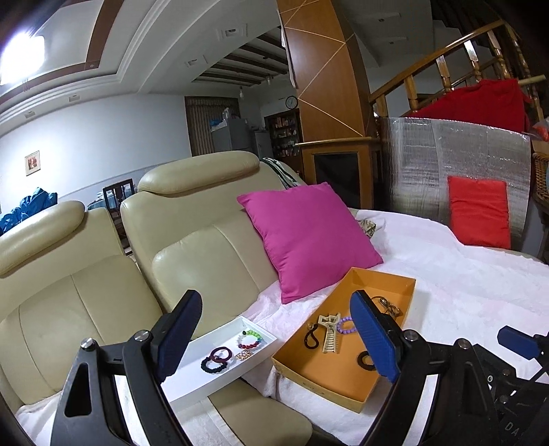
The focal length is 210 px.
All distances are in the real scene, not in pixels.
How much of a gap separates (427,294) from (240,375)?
1.737 ft

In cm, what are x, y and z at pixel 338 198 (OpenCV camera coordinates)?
(24.2, -14.2, 76.5)

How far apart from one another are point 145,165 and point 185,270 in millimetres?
3746

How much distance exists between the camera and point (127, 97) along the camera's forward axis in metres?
2.59

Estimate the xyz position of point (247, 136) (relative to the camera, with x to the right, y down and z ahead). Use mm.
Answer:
(-607, -2239, 4337)

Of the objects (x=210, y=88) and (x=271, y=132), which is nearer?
(x=210, y=88)

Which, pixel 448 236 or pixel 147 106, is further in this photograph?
pixel 147 106

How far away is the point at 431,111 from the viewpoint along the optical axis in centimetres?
77.1

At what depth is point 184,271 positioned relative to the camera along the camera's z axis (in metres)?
0.55

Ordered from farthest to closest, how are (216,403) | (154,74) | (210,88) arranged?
1. (210,88)
2. (154,74)
3. (216,403)

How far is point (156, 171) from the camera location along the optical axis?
0.61 m

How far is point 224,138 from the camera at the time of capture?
4072 millimetres

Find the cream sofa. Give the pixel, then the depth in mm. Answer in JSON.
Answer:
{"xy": [102, 302], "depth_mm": 450}

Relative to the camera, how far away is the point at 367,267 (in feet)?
2.17

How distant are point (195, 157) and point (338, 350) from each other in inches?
29.63

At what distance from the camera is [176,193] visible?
650mm

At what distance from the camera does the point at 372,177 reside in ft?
3.28

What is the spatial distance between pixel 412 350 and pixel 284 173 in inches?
41.60
